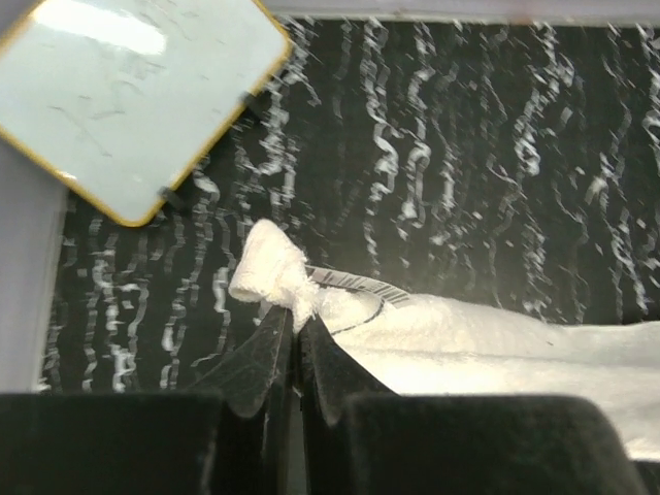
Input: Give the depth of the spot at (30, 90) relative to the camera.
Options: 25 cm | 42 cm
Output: 42 cm
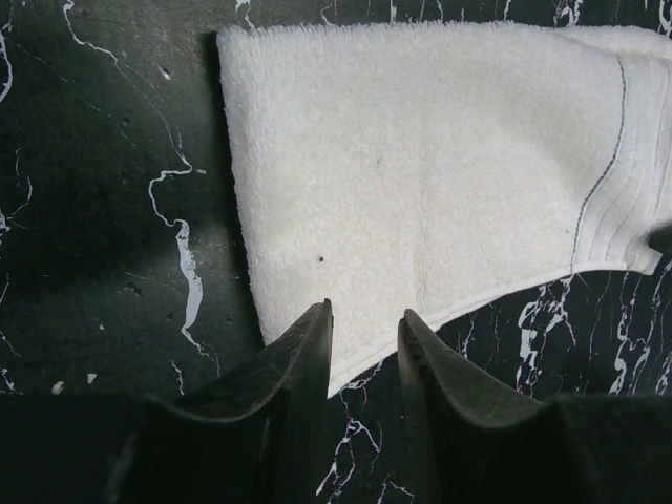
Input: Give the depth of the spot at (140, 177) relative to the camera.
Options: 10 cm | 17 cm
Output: 17 cm
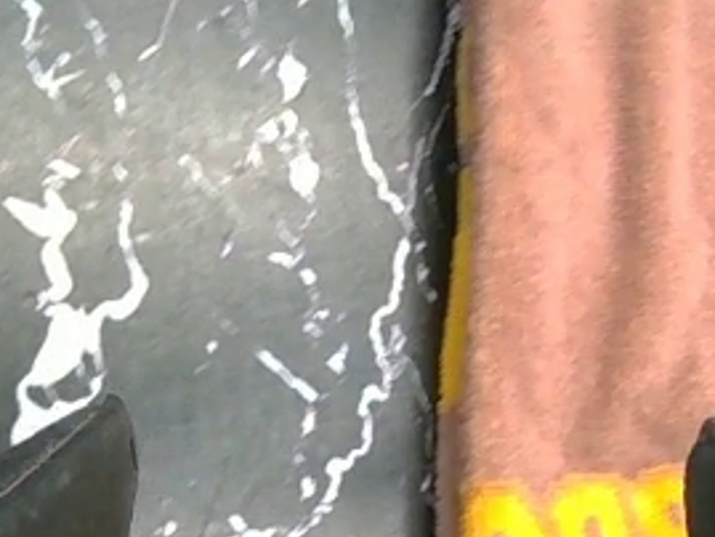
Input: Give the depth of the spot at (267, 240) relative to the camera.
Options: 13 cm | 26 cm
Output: 26 cm
